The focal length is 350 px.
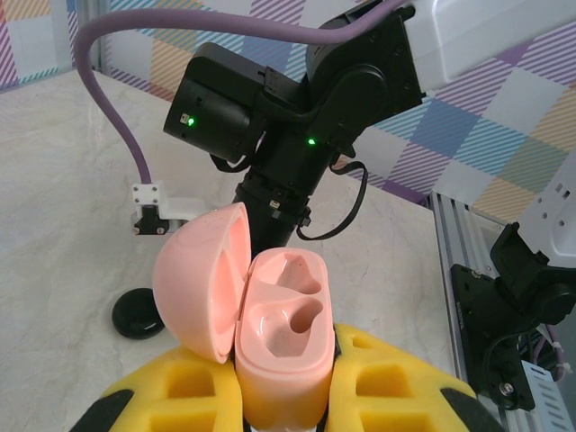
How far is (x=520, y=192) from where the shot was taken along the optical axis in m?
0.66

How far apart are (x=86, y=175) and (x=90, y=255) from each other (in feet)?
0.45

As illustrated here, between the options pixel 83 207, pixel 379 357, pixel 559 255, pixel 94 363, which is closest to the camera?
pixel 379 357

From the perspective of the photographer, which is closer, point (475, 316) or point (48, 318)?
point (48, 318)

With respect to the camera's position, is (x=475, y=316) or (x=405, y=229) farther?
(x=405, y=229)

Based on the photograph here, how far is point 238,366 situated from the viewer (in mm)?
65

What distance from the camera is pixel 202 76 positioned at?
23.0cm

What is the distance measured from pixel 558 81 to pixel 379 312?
0.48m

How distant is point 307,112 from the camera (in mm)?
238

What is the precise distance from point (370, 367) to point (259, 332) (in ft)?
0.07

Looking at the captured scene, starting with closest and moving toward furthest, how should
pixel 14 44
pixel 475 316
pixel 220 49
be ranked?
pixel 220 49
pixel 475 316
pixel 14 44

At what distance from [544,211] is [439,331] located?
0.18 m

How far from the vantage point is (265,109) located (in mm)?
239

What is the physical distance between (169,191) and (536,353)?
0.52 meters

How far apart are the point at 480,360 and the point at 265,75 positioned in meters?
0.39

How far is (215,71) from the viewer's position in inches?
8.96

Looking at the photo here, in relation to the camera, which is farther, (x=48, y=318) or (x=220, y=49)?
(x=48, y=318)

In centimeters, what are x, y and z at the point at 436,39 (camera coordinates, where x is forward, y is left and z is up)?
(20.5, -9.0, 10.4)

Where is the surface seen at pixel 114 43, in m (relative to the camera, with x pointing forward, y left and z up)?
(0.703, 0.338, 0.348)

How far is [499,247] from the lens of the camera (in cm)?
39.9

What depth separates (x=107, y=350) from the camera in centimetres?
29.7

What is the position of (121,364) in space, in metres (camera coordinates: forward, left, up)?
(0.292, 0.135, -0.123)

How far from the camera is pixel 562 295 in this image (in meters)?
0.34
